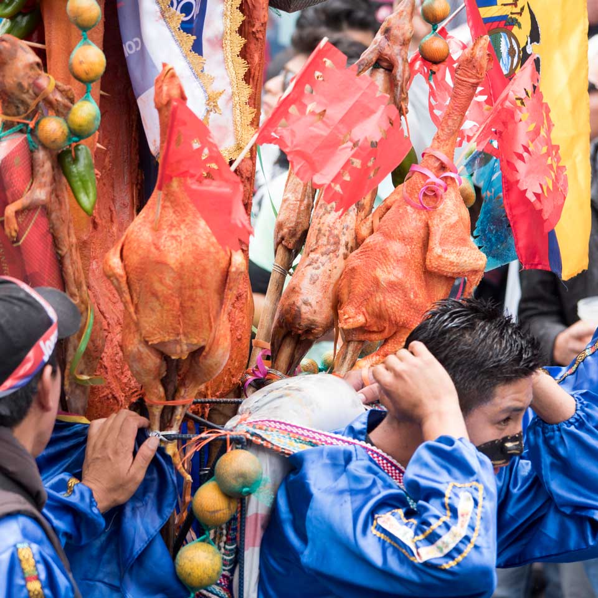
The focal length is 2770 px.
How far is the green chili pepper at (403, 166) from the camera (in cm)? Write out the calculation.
Edges: (416, 153), (392, 183)
True size ≈ 6.6 cm
Size in pixels = √((416 − 392)² + (183 − 153)²) = 38 px
Distance = focal length × true size ÷ size in pixels = 2770 × 6.6 ÷ 38 = 481.1 cm
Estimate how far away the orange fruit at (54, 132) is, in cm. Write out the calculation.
Edges: (53, 115), (53, 150)
True size ≈ 5.3 cm
Size in pixels = 150 − 115 = 35 px
Distance = focal length × true size ÷ size in pixels = 2770 × 5.3 ÷ 35 = 419.5 cm
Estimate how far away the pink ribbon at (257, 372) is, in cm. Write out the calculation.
Edges: (269, 351), (244, 393)
True size ≈ 8.3 cm
Size in pixels = √((269 − 244)² + (393 − 351)²) = 49 px
Distance = focal length × true size ÷ size in pixels = 2770 × 8.3 ÷ 49 = 469.2 cm
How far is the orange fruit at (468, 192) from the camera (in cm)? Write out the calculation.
Edges: (461, 176), (473, 204)
True size ≈ 5.2 cm
Size in pixels = √((473 − 461)² + (204 − 176)²) = 30 px
Distance = focal length × true size ÷ size in pixels = 2770 × 5.2 ÷ 30 = 480.1 cm
